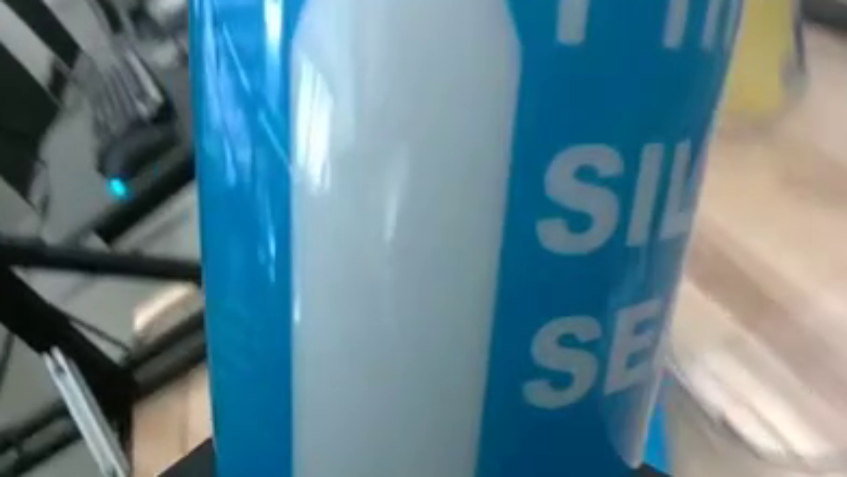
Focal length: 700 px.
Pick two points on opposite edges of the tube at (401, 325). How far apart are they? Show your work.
Actual size ≈ 4.1 cm
Edge pixels: (209, 325), (666, 325)
Apparent size = 666 - 209 = 457 px
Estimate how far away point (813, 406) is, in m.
0.392
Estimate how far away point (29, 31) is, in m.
4.345
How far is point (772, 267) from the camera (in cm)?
46.3
